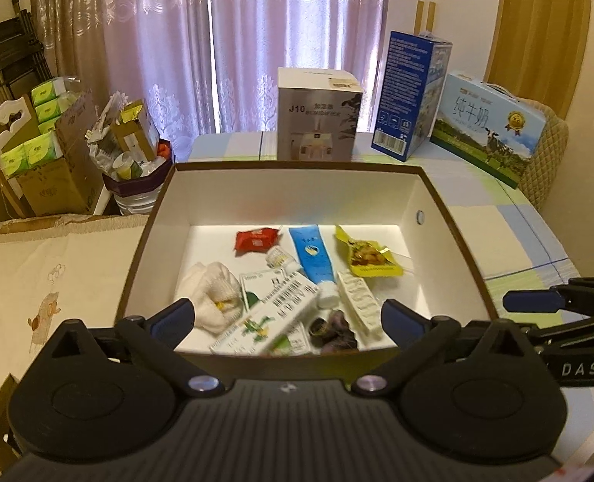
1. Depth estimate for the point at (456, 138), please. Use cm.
about 61.9 cm
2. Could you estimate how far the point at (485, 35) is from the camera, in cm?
about 50.8 cm
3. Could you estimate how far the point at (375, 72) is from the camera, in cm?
about 126.7 cm
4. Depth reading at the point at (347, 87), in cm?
about 39.4 cm
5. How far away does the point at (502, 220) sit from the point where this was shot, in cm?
about 48.4 cm
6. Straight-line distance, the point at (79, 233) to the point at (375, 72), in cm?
about 151.8 cm
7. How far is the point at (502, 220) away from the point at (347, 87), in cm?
about 41.1 cm
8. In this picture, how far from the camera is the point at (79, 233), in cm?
about 75.1 cm
